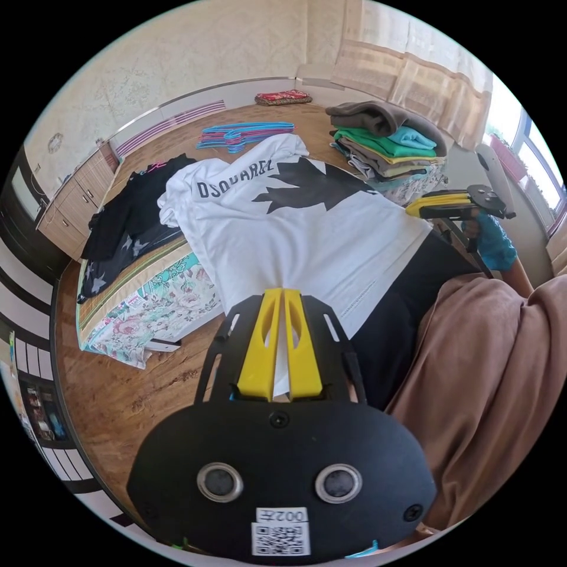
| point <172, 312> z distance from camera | 43 centimetres. |
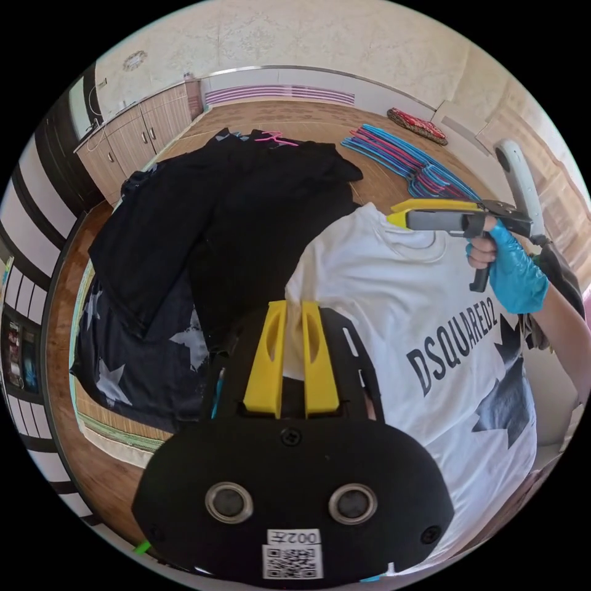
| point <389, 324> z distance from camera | 18 centimetres. |
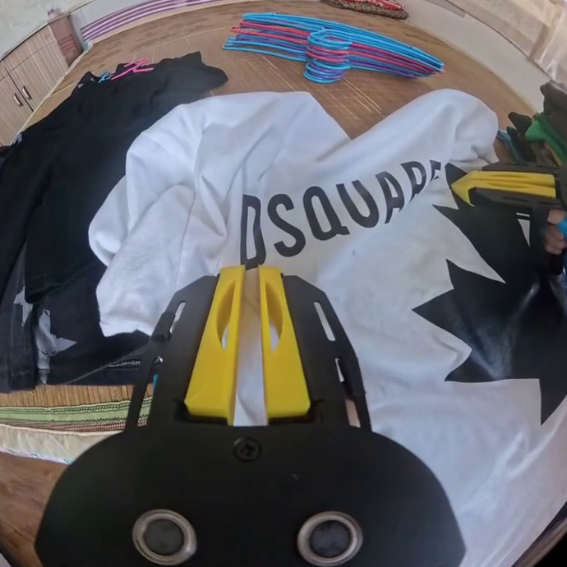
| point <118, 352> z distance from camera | 15 centimetres. |
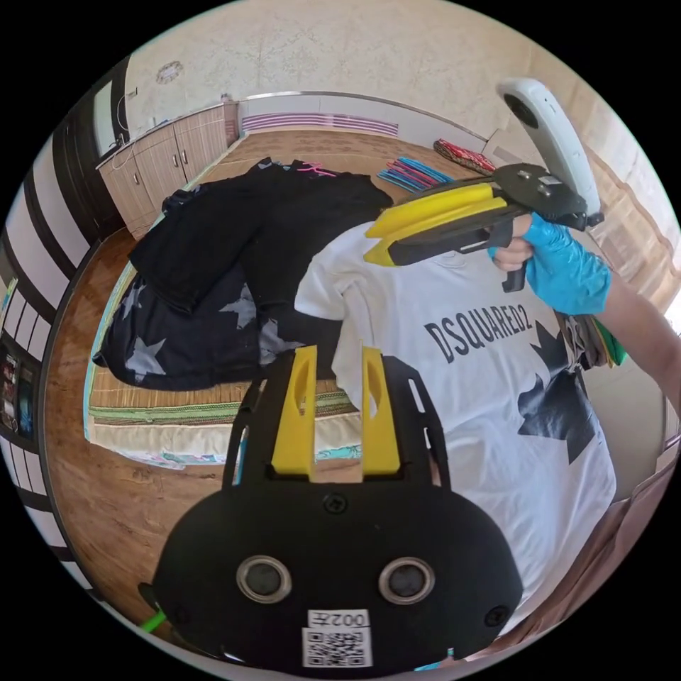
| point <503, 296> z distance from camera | 31 centimetres. |
